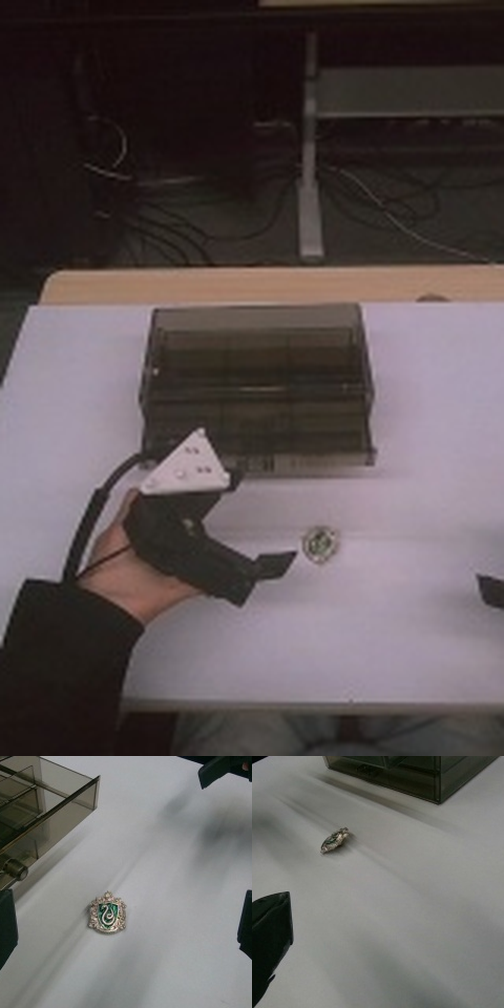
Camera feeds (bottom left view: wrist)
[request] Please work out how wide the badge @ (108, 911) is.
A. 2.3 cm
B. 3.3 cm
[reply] B
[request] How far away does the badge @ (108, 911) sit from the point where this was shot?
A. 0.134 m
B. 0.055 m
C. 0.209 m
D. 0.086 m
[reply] C
